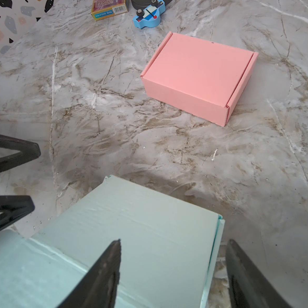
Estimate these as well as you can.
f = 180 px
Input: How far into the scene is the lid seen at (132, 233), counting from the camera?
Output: Judging by eye, the lid seen at (132, 233) is 158 mm from the camera.
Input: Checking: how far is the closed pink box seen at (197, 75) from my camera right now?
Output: Relative to the camera, the closed pink box seen at (197, 75) sits at a depth of 263 mm.
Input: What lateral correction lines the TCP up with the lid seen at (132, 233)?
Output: With respect to the gripper tips, the lateral displacement of the lid seen at (132, 233) is 34 mm to the left.
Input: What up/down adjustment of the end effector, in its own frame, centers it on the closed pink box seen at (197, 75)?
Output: For the arm to point straight at the closed pink box seen at (197, 75), its up/down shift in the gripper's own frame is 61 mm up.
